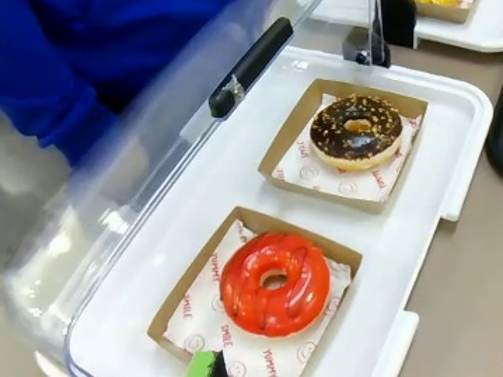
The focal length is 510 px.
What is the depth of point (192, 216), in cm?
49.9
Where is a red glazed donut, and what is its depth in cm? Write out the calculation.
Location: (264, 310)
Edges: (220, 285), (329, 285)
Apparent size = 329 - 220 = 109 px
Actual size ~ 8.9 cm
Depth = focal length * actual size / apparent size = 510 * 8.9 / 109 = 41.6 cm
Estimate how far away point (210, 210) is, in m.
0.500
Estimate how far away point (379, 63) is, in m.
0.559
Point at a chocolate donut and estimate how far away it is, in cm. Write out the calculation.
Location: (353, 132)
Edges: (310, 132), (401, 132)
Apparent size = 401 - 310 = 91 px
Actual size ~ 9.1 cm
Depth = focal length * actual size / apparent size = 510 * 9.1 / 91 = 51.0 cm
